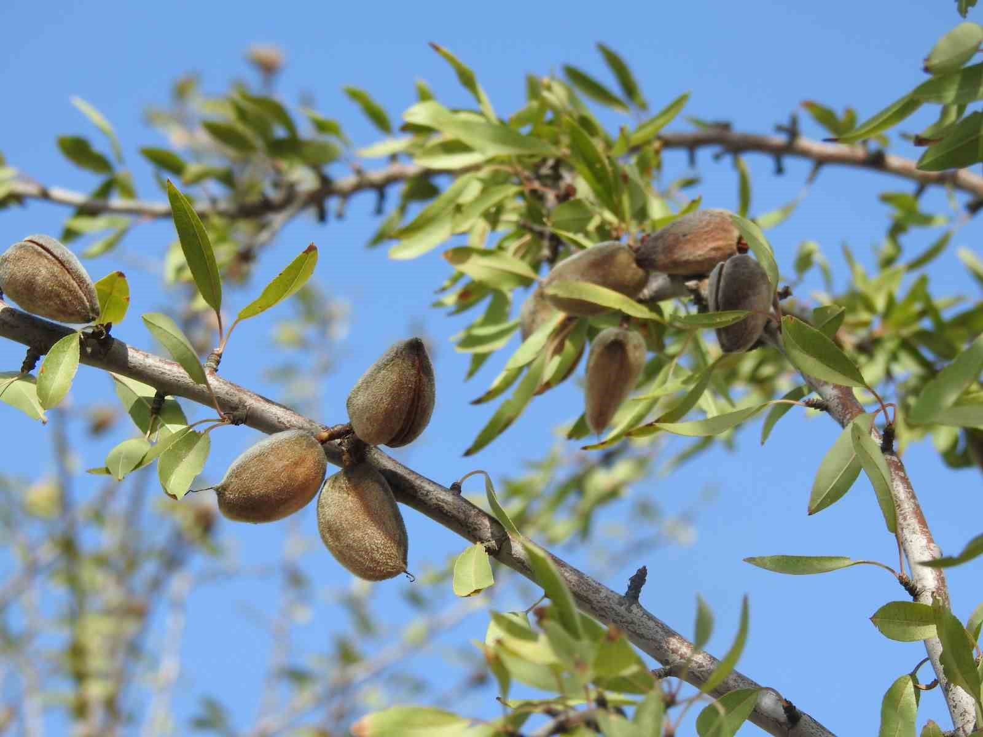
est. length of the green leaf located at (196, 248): 5 cm.
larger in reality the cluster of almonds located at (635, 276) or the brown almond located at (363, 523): The cluster of almonds.
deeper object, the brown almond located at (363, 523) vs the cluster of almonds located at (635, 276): The cluster of almonds.
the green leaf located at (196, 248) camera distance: 42 cm.
